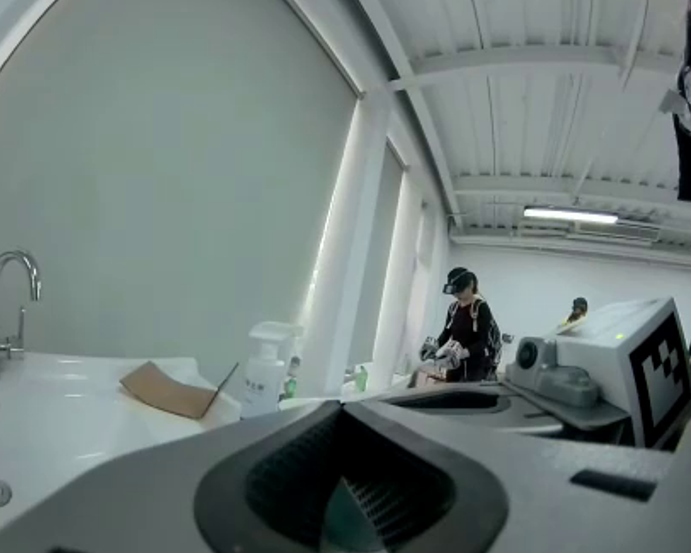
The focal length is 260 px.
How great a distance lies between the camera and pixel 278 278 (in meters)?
1.25

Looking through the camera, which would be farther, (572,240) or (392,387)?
(572,240)

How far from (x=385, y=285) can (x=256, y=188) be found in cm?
167.0

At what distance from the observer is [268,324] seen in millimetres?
405

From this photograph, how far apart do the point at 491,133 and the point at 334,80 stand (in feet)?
5.63

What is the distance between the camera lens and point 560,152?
6.754ft

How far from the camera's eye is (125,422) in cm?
35.0

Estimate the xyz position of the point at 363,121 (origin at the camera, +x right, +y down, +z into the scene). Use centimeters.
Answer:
(12.9, -109.5, 164.8)

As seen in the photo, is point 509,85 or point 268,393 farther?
point 509,85

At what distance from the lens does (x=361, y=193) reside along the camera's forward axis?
1529 millimetres

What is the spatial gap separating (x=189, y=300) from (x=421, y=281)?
277.1 centimetres

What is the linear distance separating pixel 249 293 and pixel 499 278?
3.75 metres

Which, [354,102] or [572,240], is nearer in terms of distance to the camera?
[354,102]

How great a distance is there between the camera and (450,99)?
6.328 ft

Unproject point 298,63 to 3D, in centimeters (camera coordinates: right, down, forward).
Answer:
(-24.8, -116.1, 114.8)

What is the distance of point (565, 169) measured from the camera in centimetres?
225.6

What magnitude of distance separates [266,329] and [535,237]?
13.803 ft

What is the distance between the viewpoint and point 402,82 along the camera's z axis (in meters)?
1.65

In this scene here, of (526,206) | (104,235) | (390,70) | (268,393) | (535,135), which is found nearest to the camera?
(268,393)

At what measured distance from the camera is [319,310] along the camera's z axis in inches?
57.95

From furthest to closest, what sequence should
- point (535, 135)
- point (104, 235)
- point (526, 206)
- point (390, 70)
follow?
point (526, 206)
point (535, 135)
point (390, 70)
point (104, 235)

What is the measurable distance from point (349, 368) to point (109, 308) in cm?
164.2

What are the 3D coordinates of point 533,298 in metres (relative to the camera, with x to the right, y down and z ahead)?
(2.792, 0.318, 3.309)
